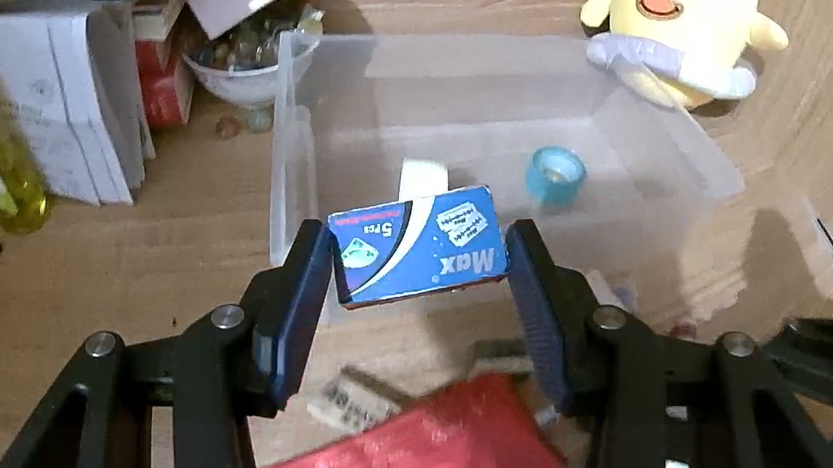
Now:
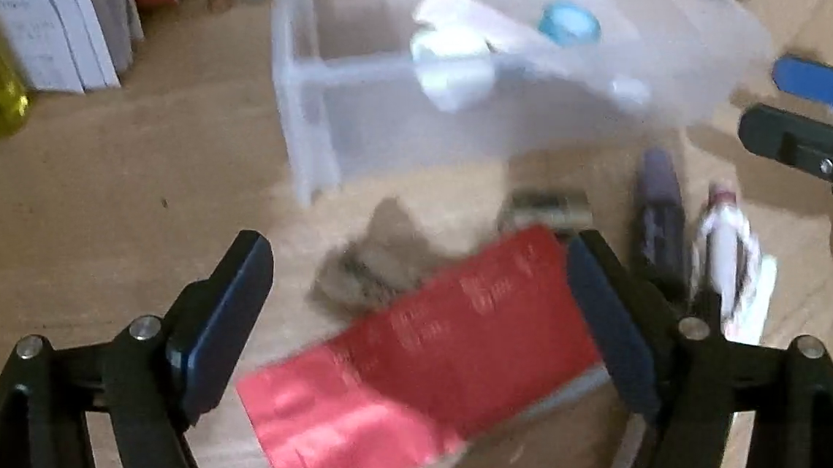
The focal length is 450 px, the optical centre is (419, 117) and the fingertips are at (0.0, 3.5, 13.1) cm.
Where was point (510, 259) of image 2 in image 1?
[466, 402]
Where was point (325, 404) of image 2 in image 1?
out of view
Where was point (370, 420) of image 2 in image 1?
out of view
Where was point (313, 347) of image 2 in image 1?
[299, 457]
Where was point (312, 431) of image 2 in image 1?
out of view
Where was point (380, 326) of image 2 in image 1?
[354, 447]
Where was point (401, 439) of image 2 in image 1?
out of view
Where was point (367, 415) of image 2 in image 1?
out of view
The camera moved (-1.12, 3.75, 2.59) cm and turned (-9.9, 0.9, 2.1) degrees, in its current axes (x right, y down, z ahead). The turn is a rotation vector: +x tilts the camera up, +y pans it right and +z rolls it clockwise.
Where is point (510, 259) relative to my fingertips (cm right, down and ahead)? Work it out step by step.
Same point in image 1: (466, 402)
Lens distortion: too large to triangulate
Depth by eye ≈ 14.4 cm
Right of the camera ≈ 3.1 cm
Down from the camera ≈ 4.8 cm
Offset = (right, down, depth) - fingertips = (3.1, 4.8, 14.4) - (0.0, 3.5, 13.1) = (3.1, 1.3, 1.3) cm
Between the fingers? maybe
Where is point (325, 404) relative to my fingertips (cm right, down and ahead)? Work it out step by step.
Same point in image 1: out of view, so can't triangulate
Depth by eye ≈ 12.3 cm
Right of the camera ≈ -3.1 cm
Down from the camera ≈ 9.4 cm
Offset = (right, down, depth) - fingertips = (-3.1, 9.4, 12.3) - (0.0, 3.5, 13.1) = (-3.1, 5.9, -0.8) cm
Between the fingers? no
